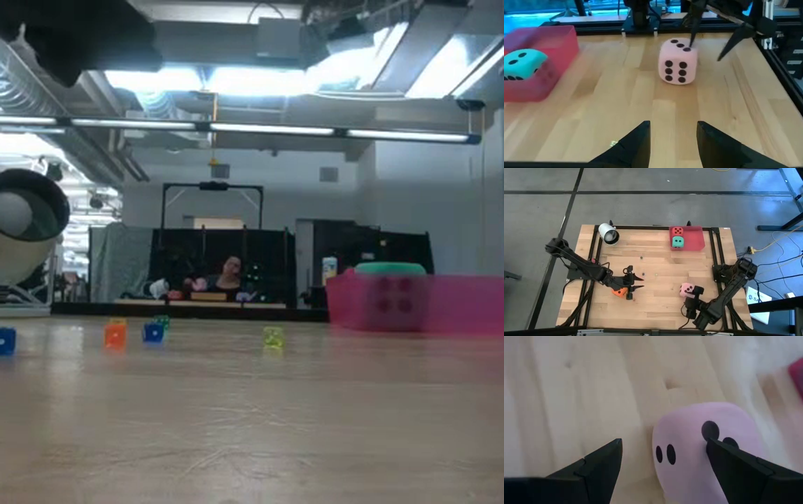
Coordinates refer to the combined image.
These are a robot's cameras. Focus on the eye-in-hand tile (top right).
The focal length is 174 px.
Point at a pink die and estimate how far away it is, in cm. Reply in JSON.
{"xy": [678, 61], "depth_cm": 33.7}
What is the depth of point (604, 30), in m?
0.562
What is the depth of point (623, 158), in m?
0.061
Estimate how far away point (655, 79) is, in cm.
41.1
